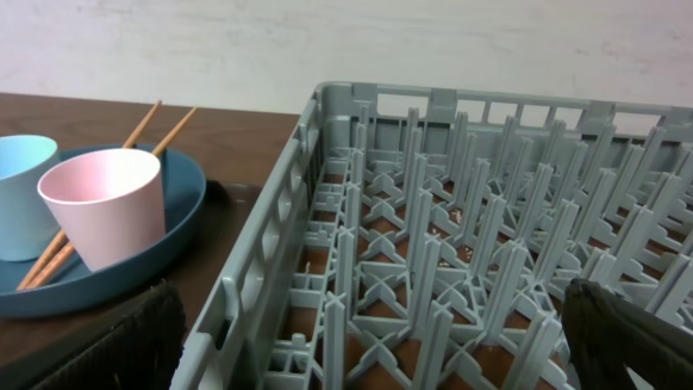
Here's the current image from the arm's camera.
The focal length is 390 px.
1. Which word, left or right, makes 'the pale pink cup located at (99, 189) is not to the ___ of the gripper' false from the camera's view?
left
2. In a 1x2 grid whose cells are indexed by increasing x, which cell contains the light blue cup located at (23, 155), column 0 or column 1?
column 0
